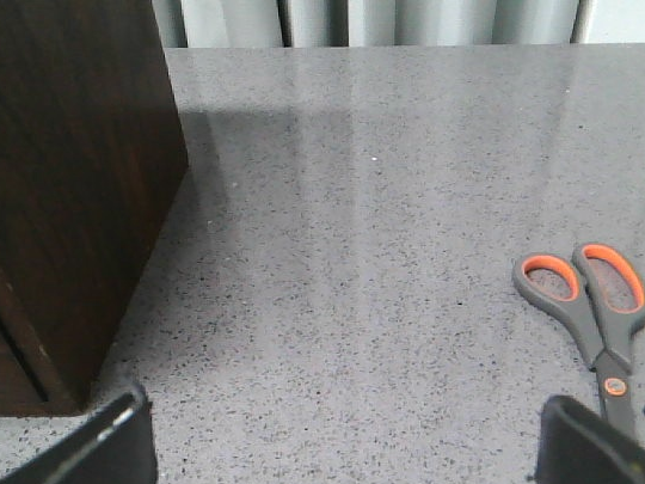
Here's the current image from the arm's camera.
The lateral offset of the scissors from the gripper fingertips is 0.145 meters right.
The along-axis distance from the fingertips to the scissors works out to 0.203 meters.
